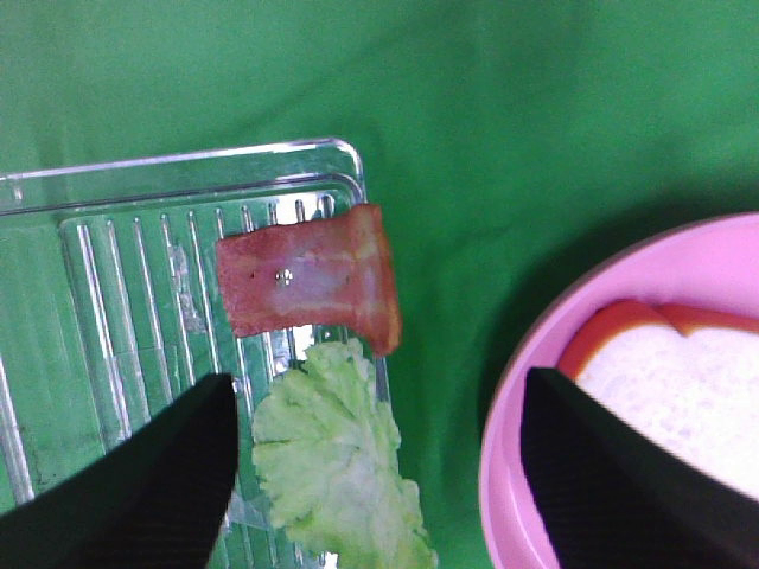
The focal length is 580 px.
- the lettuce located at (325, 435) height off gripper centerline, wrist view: Down: 7.9 centimeters
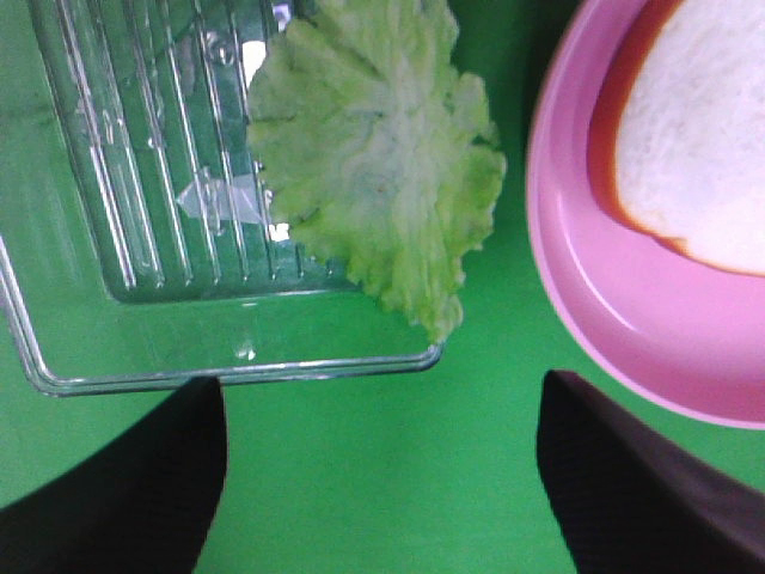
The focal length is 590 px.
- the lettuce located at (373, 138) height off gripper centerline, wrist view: Up: 4.2 centimeters
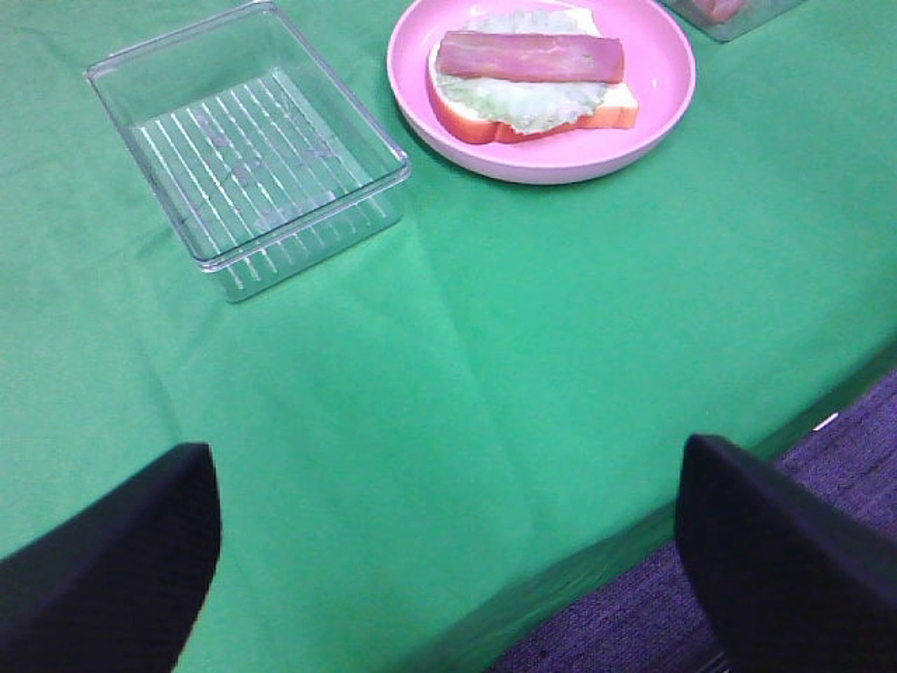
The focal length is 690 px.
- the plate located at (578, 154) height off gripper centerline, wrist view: Up: 0.2 centimeters
